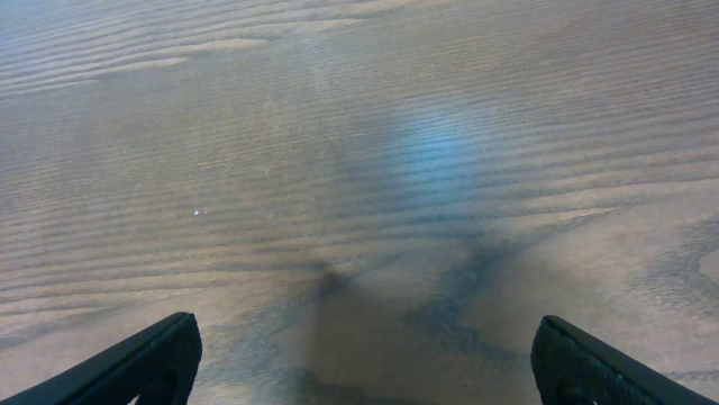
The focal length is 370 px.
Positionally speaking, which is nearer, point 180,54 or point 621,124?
point 621,124

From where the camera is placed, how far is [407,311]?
17.1 cm

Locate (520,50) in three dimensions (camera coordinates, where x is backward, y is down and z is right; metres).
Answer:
(-0.232, -0.098, 0.101)

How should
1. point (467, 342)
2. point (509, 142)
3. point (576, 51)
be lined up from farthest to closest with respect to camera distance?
point (576, 51) → point (509, 142) → point (467, 342)

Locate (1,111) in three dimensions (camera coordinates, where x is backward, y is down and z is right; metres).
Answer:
(-0.275, -0.070, -0.274)

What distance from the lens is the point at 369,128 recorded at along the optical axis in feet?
0.723

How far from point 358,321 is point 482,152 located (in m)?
0.112

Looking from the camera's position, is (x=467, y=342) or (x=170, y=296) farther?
(x=170, y=296)

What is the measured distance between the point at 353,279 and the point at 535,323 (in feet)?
0.279

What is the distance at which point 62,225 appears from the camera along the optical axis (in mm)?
221

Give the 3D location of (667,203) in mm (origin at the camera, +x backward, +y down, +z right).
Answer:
(-176, 0, 149)

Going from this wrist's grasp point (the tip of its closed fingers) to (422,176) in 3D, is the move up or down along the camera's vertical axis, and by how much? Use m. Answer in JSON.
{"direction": "up", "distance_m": 0.049}

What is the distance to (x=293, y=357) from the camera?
169 millimetres

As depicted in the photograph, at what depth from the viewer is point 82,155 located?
0.244m

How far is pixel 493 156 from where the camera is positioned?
0.657 ft

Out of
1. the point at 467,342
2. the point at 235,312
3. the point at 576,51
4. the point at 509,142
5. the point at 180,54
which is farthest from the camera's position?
the point at 180,54

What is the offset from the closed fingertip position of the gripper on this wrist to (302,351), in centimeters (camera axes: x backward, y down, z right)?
(-7.4, 3.5, -2.7)

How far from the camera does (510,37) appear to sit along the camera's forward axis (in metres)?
0.238

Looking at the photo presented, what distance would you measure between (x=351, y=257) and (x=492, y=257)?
2.73 inches

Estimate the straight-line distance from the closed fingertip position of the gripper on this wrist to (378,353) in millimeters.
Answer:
77

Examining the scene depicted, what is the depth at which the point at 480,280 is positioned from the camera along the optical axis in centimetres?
17.2

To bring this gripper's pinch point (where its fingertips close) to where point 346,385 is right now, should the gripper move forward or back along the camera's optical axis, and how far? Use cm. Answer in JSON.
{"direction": "forward", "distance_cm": 6.5}

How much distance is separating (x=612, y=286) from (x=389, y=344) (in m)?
0.104

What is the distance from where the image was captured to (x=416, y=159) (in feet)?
0.678

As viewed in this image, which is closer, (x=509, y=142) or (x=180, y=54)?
(x=509, y=142)

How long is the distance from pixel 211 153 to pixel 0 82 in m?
0.216

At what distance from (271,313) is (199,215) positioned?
0.246 ft
